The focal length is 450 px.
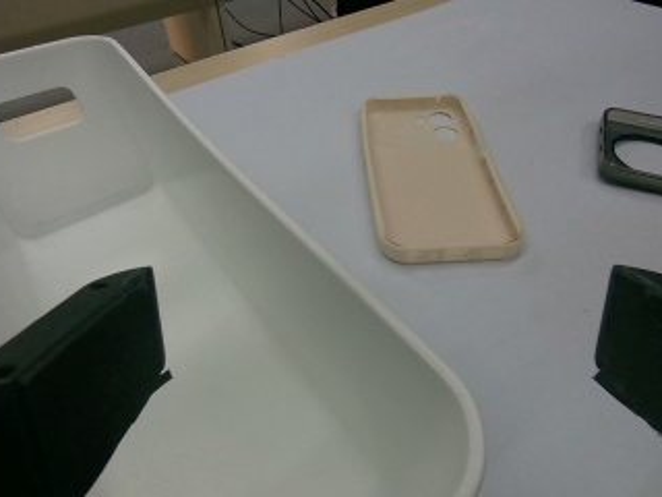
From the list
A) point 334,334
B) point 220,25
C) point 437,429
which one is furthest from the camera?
point 220,25

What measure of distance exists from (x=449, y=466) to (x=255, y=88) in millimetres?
368

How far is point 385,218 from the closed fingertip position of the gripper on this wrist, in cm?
16.1

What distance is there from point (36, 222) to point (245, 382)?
0.552 ft

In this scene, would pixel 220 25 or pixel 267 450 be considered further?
pixel 220 25

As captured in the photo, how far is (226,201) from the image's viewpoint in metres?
0.175

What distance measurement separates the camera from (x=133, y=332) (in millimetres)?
77

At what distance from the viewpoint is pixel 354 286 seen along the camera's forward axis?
0.117 m

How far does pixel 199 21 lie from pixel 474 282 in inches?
70.43

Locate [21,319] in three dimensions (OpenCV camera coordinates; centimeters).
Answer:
(-15.4, 3.6, 22.5)

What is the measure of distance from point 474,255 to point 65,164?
236 millimetres

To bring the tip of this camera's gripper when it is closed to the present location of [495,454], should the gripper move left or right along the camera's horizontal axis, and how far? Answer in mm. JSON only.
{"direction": "right", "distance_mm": 51}

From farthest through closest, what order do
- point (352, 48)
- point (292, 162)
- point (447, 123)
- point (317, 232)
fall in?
point (352, 48) → point (447, 123) → point (292, 162) → point (317, 232)

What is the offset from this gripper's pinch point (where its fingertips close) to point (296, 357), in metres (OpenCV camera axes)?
(-0.028, 0.041, 0.082)

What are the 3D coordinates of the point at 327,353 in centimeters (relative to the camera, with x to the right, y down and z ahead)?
(-0.1, 3.7, 15.9)

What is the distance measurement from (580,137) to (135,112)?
0.302 m

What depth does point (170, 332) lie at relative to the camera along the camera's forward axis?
217 mm

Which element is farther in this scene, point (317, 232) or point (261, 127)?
point (261, 127)

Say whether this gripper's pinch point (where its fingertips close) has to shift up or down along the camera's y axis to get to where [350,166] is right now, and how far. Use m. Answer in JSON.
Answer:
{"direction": "up", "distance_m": 0.063}

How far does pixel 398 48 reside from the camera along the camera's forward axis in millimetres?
448

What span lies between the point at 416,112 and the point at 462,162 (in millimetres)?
72

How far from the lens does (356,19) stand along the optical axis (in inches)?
22.00

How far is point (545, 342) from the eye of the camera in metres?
0.208

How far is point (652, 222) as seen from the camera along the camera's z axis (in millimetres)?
260

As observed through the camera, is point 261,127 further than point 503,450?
Yes

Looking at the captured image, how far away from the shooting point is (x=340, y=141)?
33.2 centimetres

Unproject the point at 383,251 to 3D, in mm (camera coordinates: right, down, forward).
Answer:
(29, 2, 249)
